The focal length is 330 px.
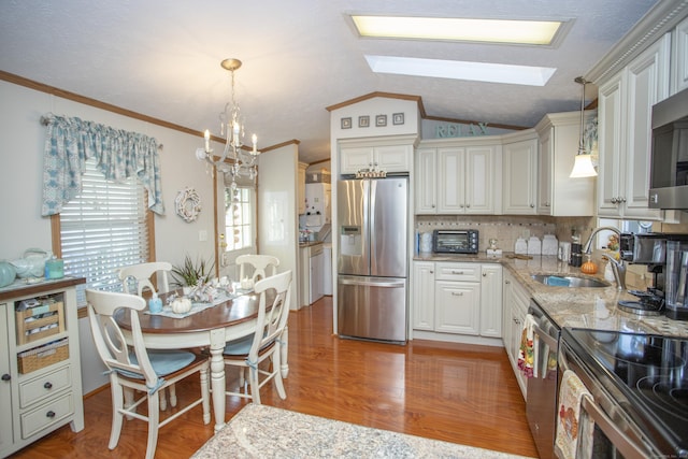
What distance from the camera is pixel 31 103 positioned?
7.40ft

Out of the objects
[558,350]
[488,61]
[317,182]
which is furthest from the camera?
[317,182]

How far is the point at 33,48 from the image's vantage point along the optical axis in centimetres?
194

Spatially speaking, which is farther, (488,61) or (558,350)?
(488,61)

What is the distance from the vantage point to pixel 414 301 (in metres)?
3.57

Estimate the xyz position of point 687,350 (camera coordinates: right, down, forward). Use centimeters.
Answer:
(128, 45, 125)

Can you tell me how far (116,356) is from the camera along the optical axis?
1.99 metres

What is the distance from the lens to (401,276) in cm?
351

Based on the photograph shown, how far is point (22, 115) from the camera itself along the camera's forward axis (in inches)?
86.7

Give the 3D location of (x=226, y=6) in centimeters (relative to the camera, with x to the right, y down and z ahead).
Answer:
(-64, -122, 183)

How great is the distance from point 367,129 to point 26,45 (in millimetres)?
2640

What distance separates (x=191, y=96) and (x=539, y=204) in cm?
332

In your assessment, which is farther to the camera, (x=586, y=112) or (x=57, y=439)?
(x=586, y=112)

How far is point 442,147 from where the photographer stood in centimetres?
372

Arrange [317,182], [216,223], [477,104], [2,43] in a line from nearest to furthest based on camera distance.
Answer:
[2,43]
[477,104]
[216,223]
[317,182]

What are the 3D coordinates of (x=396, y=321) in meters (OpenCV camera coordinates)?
(0.55, 0.97, 3.52)

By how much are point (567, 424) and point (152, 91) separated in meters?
3.34

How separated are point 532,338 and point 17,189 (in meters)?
3.30

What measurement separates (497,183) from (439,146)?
2.42ft

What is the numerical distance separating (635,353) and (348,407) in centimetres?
176

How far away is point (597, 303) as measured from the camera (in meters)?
1.81

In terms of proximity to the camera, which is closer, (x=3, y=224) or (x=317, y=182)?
(x=3, y=224)

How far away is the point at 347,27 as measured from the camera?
7.05 ft
